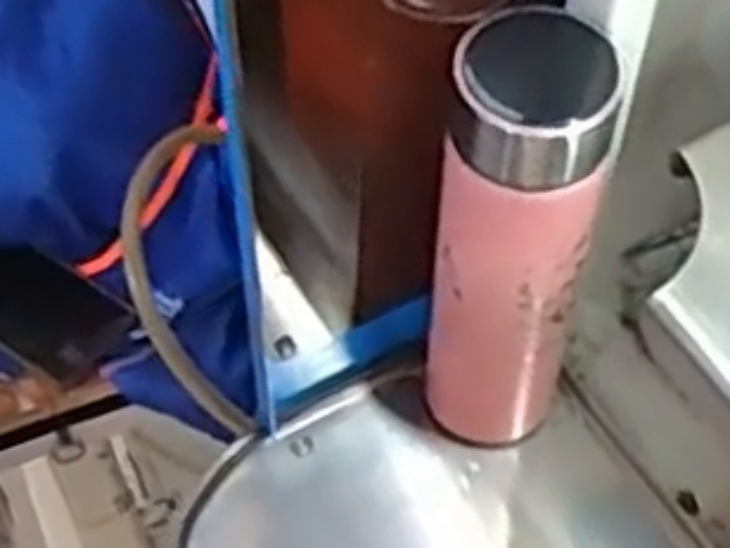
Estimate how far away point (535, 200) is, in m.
0.583
